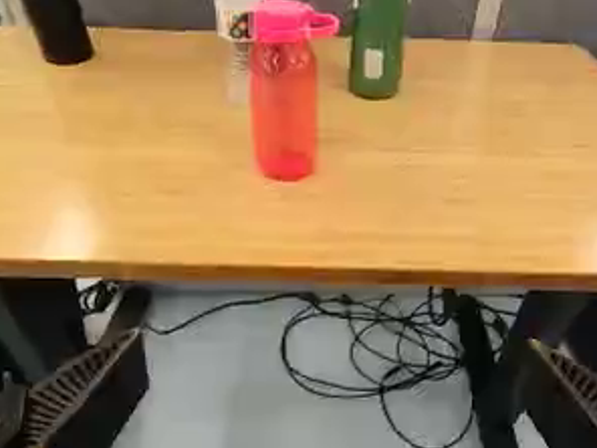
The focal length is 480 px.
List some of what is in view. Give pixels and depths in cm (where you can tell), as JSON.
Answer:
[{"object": "green bottle", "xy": [382, 21], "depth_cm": 61.1}, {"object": "clear bottle", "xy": [236, 7]}, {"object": "pink bottle", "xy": [285, 109], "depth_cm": 47.5}]

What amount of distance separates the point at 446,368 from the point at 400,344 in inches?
4.79

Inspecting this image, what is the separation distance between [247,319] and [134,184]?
0.758 m

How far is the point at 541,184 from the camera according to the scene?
513mm

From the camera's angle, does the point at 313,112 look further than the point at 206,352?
No

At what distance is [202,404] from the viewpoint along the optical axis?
1043mm

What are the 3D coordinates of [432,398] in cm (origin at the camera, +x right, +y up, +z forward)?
(29.8, -38.5, 103.1)

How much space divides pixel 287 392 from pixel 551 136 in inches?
29.75

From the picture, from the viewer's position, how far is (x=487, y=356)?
1082 mm

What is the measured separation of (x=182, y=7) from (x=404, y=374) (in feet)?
2.900

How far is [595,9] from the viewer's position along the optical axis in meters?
0.851

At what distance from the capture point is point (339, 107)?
0.661 metres

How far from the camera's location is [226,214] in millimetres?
481

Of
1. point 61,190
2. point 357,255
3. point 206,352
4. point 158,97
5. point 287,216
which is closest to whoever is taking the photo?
point 357,255

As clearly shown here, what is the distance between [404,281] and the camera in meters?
0.421

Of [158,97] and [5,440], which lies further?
[158,97]

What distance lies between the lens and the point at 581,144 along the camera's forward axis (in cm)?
58.0

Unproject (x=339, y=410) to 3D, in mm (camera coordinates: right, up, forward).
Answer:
(92, -402, 1020)
